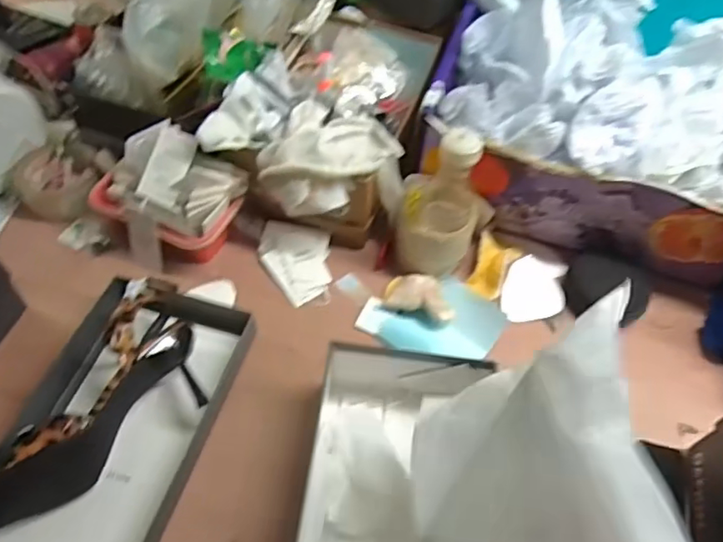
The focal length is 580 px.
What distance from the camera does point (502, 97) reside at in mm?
667

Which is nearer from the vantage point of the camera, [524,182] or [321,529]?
[321,529]

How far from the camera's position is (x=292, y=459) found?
0.558 metres

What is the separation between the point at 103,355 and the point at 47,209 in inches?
8.88

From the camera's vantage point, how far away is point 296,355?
0.615 m

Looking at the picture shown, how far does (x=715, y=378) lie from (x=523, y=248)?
0.807 feet

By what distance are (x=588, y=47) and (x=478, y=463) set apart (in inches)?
20.34

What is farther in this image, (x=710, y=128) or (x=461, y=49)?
(x=461, y=49)

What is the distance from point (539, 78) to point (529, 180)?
0.370 feet

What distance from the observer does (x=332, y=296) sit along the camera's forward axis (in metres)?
0.660

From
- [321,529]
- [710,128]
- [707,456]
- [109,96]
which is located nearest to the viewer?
[321,529]

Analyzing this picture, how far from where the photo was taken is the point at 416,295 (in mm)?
632

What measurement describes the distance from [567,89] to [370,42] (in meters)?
0.300

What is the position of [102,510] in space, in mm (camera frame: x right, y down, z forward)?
(-232, 215, 518)

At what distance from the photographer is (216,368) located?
0.568m

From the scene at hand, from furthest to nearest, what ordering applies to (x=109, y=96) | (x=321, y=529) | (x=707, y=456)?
1. (x=109, y=96)
2. (x=707, y=456)
3. (x=321, y=529)

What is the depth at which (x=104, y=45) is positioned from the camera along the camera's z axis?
2.189 feet

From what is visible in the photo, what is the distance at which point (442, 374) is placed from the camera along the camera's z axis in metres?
0.545

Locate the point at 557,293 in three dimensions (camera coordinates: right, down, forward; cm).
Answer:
(22.4, 2.5, 66.1)

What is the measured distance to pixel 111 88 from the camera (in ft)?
2.207

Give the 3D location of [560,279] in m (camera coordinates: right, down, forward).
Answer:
(0.231, 0.010, 0.670)

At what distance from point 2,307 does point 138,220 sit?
6.44 inches
